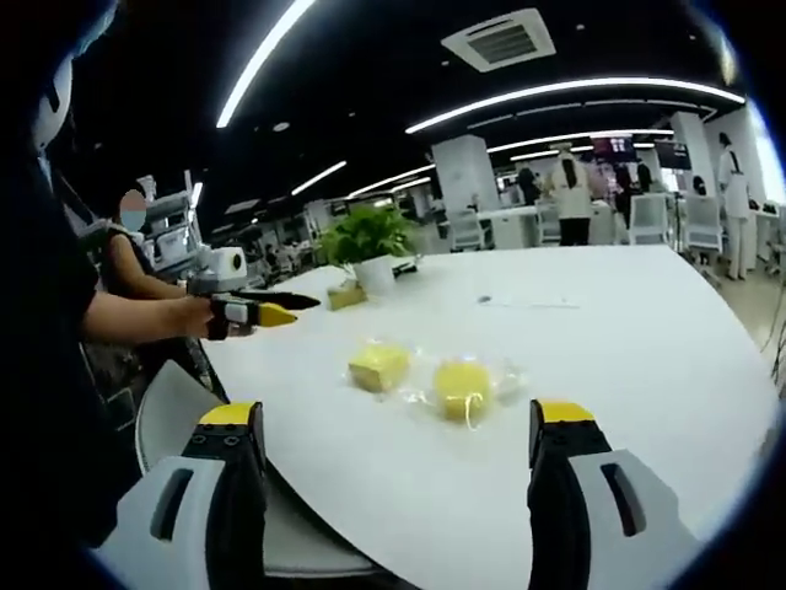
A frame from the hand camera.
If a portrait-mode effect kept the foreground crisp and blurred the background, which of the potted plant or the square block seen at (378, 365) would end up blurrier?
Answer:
the potted plant
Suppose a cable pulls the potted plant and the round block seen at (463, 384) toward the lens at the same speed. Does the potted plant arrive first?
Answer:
no
